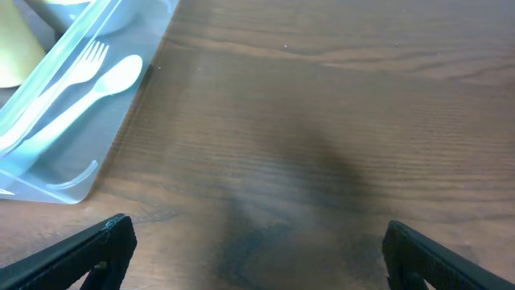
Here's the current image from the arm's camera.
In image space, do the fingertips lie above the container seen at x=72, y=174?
No.

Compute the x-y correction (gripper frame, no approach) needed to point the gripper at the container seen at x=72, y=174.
The gripper should go 14.5 centimeters left and 3.6 centimeters down.

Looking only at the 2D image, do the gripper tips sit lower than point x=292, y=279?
No.

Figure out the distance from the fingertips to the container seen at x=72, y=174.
Close to 18.2 centimeters.

